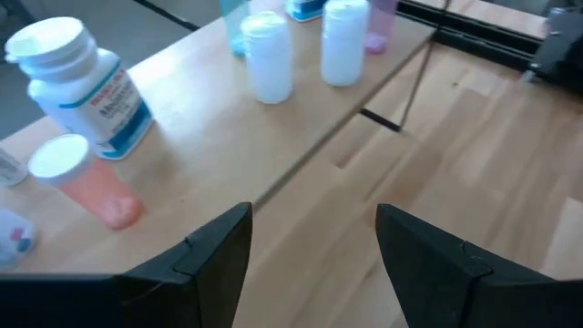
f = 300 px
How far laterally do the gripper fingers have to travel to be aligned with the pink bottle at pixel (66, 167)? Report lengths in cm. 11.4 cm left
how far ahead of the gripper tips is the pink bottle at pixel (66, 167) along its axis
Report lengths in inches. about 1.1 in
